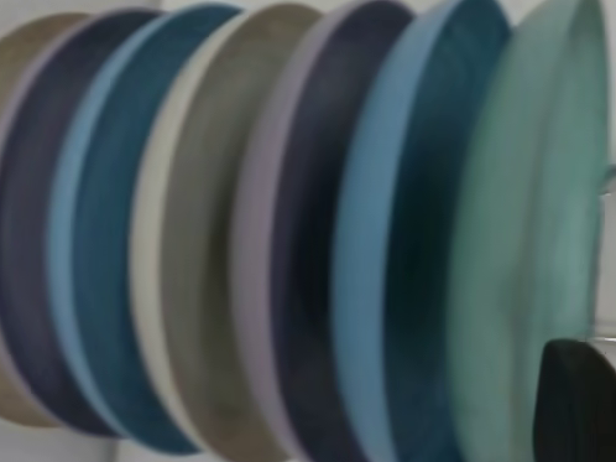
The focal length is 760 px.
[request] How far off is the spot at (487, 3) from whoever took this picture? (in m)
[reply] Roughly 0.292 metres.
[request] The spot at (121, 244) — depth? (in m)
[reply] Roughly 0.279 metres.
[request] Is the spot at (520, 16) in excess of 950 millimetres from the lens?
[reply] No.
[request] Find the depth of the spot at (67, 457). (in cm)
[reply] Roughly 49.4 centimetres.
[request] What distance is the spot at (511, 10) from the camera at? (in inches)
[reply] Roughly 16.0 inches.
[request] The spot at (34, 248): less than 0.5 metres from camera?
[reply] Yes.
